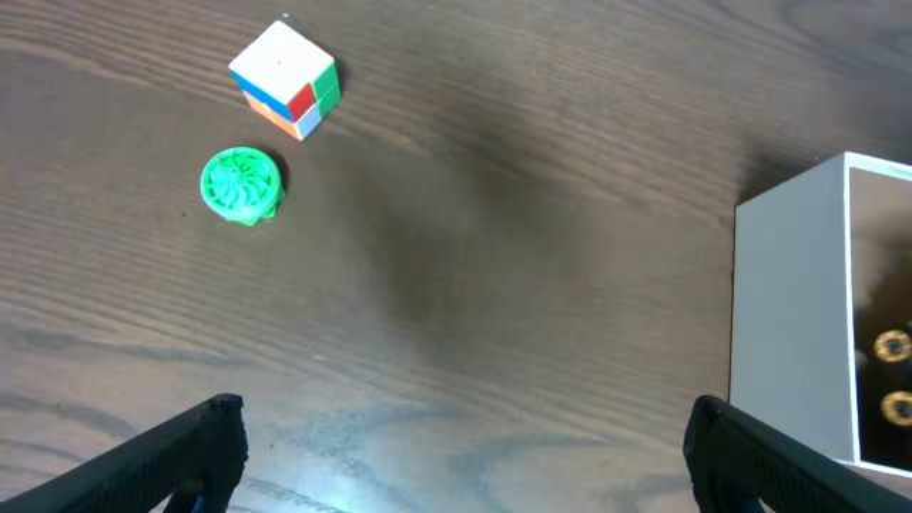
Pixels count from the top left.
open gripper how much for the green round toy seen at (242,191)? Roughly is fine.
Roughly 5 centimetres
